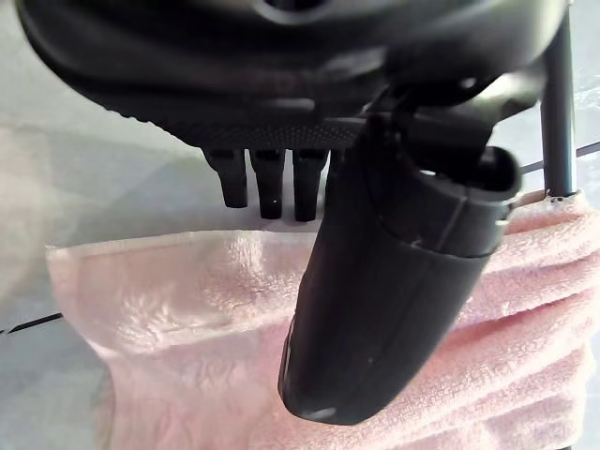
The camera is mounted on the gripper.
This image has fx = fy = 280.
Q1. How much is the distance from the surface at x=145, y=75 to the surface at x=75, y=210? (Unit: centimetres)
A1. About 23.1 centimetres

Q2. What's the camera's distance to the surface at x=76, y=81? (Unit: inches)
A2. About 1.8 inches

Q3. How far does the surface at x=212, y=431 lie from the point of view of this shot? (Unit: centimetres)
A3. About 17.6 centimetres

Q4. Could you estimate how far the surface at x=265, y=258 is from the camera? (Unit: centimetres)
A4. About 15.2 centimetres

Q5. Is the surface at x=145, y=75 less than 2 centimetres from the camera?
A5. No

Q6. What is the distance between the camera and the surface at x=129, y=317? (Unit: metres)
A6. About 0.154 metres

